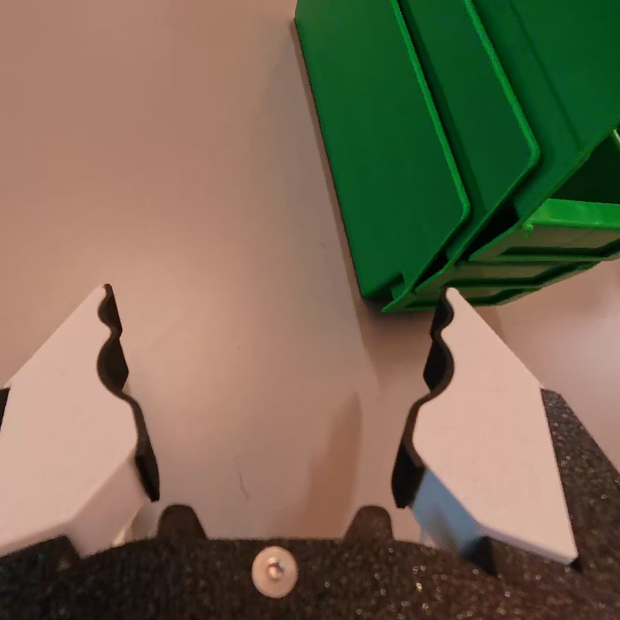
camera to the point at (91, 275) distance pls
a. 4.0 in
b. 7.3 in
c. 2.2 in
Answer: b. 7.3 in
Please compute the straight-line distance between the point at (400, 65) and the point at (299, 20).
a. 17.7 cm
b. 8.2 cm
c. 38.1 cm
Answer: a. 17.7 cm
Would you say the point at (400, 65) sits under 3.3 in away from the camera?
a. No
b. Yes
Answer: a. No
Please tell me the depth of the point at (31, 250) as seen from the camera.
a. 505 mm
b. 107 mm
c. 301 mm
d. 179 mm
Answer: d. 179 mm
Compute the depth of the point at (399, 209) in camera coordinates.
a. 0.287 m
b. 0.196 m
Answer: b. 0.196 m
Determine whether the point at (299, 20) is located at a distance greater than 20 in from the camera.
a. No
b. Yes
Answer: a. No
